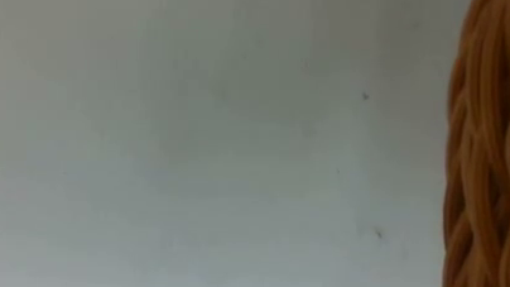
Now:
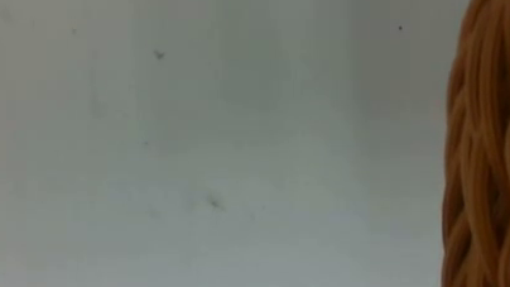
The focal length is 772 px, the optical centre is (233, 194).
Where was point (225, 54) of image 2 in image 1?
[415, 130]
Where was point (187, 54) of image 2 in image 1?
[385, 124]
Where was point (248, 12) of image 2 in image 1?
[440, 96]
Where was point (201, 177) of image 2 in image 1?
[374, 232]
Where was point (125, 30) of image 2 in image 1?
[343, 94]
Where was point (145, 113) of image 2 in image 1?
[343, 167]
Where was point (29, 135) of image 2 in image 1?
[251, 169]
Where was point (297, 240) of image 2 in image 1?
out of view
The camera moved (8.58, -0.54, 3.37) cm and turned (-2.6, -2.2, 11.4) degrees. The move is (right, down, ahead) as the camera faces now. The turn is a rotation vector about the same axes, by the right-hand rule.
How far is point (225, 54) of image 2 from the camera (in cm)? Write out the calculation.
In image 1: (415, 130)
Lens distortion: small
With the camera's turn undone = (415, 130) rotated by (2.6, 2.2, -11.4) degrees = (427, 56)
Disparity in x = 427 - 225 = 202 px
Pixels from centre = 427 - 233 = 194 px
Depth = (focal length * move right - pixels from centre * move ahead) / disparity = (772 * 8.58 - 194 * 3.37) / 202 = (6623.76 - 653.78) / 202 = 5969.98 / 202 = 29.6 cm
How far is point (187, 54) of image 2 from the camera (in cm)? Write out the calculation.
In image 1: (385, 124)
Lens distortion: small
With the camera's turn undone = (385, 124) rotated by (2.6, 2.2, -11.4) degrees = (396, 56)
Disparity in x = 396 - 187 = 209 px
Pixels from centre = 396 - 233 = 163 px
Depth = (focal length * move right - pixels from centre * move ahead) / disparity = (772 * 8.58 - 163 * 3.37) / 209 = (6623.76 - 549.31) / 209 = 6074.45 / 209 = 29.1 cm
